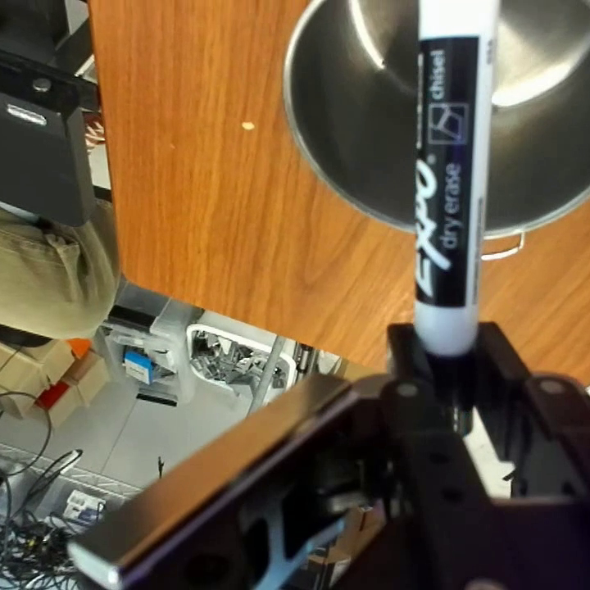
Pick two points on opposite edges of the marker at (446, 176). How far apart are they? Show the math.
True size ≈ 1.7 cm
Edge pixels: (415, 176), (487, 178)
Apparent size = √((487 - 415)² + (178 - 176)²) = 72 px
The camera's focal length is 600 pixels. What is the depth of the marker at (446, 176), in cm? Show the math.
Depth = focal length × true size / apparent size = 600 × 1.7 / 72 = 14.2 cm
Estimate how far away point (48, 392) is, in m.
1.638
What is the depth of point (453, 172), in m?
0.138
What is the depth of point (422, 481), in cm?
9.1
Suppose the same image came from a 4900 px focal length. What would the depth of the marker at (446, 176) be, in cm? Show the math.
Depth = focal length × true size / apparent size = 4900 × 1.7 / 72 = 115.7 cm
